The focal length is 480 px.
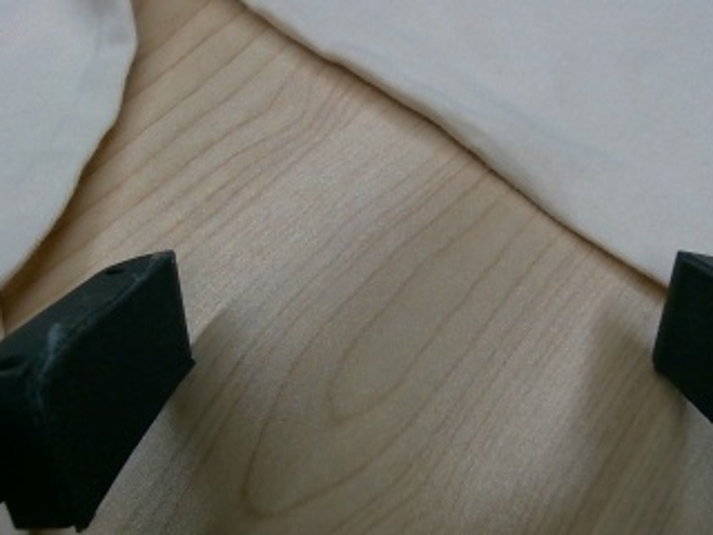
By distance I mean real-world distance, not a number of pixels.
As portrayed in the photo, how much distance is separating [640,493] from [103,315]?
9.3cm

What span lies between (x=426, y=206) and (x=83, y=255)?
77 millimetres

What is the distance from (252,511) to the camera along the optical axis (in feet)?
0.284

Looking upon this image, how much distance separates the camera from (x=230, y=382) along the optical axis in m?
0.096

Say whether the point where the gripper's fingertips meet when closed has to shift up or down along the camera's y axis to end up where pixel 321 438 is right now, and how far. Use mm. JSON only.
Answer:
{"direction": "down", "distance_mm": 26}

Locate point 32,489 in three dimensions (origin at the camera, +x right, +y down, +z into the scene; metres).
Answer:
(-0.038, 0.026, 0.058)

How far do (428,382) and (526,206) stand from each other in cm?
4.6

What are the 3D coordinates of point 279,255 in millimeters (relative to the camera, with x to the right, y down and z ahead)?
(-17, -3, 107)

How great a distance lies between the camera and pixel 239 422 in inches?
3.66

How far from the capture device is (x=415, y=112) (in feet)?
0.396

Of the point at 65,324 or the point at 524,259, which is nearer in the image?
the point at 65,324

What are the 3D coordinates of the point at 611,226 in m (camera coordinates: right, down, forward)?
(0.057, -0.009, 0.104)

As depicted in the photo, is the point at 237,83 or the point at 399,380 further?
the point at 237,83

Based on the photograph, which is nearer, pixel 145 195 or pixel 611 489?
pixel 611 489

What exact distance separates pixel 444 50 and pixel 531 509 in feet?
0.358

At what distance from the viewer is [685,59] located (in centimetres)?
12.3

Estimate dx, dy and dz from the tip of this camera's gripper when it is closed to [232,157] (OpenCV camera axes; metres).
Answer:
(-0.046, -0.033, 0.006)

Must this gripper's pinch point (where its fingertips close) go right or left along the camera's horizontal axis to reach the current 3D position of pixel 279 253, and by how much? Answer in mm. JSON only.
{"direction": "left", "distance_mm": 33}

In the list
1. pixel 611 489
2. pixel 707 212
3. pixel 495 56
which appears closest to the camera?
pixel 611 489

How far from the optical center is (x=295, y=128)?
120mm

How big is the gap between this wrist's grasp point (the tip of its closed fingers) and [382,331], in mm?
18

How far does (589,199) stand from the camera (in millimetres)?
107

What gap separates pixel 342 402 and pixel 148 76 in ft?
0.326

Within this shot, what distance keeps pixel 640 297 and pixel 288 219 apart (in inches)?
3.06

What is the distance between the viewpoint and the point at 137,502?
8.8 cm

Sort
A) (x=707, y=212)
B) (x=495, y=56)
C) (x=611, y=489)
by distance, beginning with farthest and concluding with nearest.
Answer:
(x=495, y=56) → (x=707, y=212) → (x=611, y=489)

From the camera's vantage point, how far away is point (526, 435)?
0.089 metres
